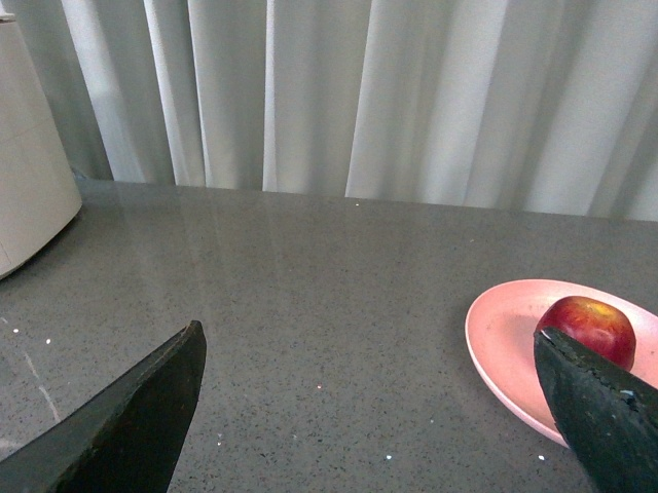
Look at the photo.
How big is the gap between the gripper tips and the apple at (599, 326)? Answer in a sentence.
The apple at (599, 326) lies roughly 34.5cm from the fingertips.
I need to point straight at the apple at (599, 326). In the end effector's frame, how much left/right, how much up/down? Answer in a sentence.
To line the gripper up with the apple at (599, 326) in its own frame, it should move 22.9cm to the right and 16.5cm down.
